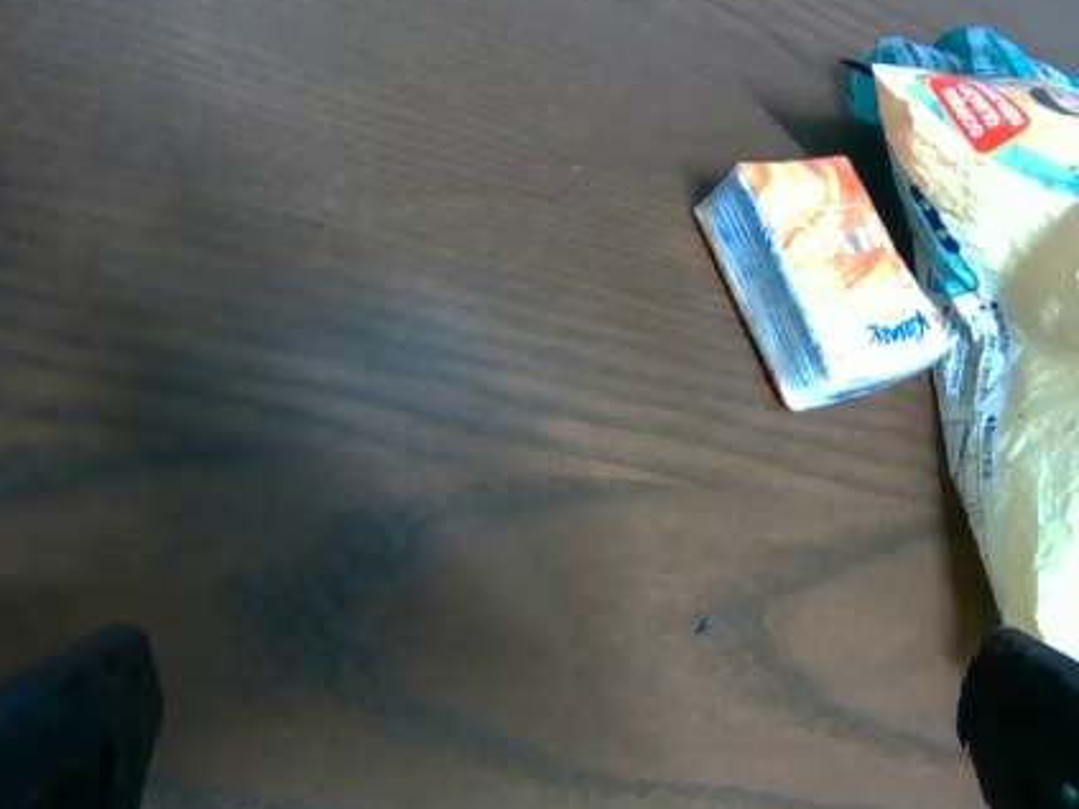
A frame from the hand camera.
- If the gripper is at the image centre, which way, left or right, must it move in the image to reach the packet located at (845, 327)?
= right
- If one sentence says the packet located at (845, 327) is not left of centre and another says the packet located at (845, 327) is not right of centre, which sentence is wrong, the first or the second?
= the second
